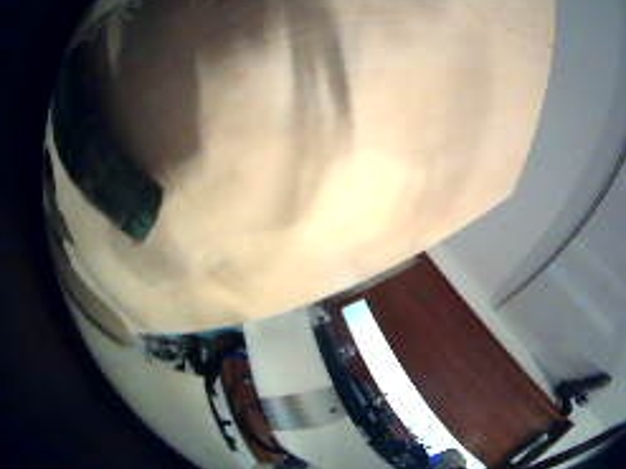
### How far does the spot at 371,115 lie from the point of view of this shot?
about 7.3 centimetres

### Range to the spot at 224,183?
about 8.9 centimetres

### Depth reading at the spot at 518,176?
about 14.0 centimetres

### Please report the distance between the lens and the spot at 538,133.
about 24.0 centimetres

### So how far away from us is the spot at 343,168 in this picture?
about 9.3 centimetres

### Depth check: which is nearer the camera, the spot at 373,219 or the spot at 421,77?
the spot at 421,77

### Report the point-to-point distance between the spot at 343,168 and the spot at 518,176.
about 24.9 centimetres

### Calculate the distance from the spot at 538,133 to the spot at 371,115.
about 70.4 centimetres

